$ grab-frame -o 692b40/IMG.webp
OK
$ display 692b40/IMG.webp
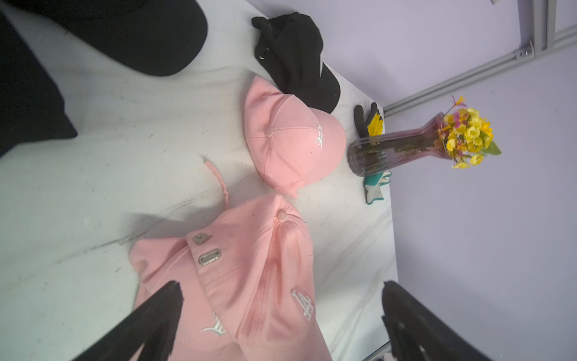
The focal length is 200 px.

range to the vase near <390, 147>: 49.4 cm
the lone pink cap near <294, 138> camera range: 34.2 cm
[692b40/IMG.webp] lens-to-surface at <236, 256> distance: 23.6 cm
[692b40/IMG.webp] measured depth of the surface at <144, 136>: 26.6 cm
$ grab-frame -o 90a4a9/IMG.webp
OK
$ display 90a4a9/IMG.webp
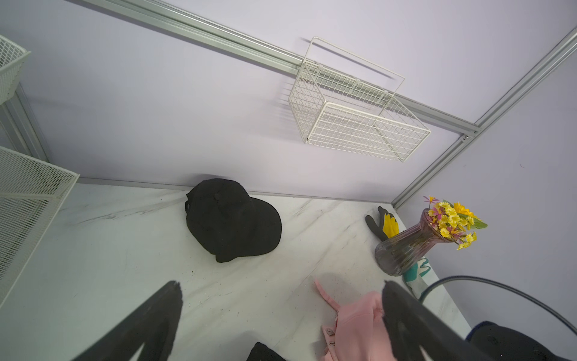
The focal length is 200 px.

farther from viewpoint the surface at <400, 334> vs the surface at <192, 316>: The surface at <192, 316>
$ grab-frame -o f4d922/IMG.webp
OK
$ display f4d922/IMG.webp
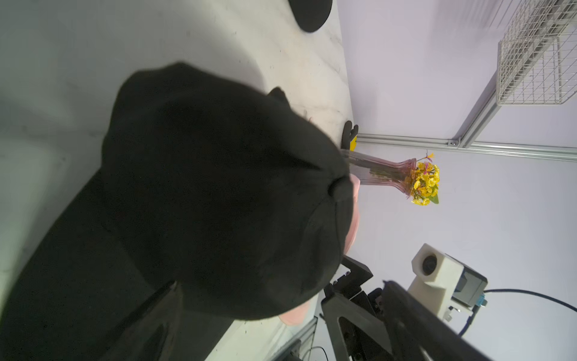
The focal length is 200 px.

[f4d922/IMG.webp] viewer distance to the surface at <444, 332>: 6.5 cm
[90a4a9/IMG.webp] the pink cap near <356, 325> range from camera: 41.4 cm
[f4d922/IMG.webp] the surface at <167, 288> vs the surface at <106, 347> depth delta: 2.7 cm
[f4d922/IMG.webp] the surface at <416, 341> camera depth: 7.3 cm
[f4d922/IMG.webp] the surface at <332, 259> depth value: 13.6 cm
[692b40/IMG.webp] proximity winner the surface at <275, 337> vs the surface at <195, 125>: The surface at <275, 337>
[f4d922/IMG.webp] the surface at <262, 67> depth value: 25.4 cm
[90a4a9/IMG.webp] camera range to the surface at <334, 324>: 48.7 cm
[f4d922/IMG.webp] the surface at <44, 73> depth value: 10.1 cm
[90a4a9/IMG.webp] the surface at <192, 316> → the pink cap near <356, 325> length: 33.0 cm
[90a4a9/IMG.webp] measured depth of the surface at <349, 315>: 44.0 cm
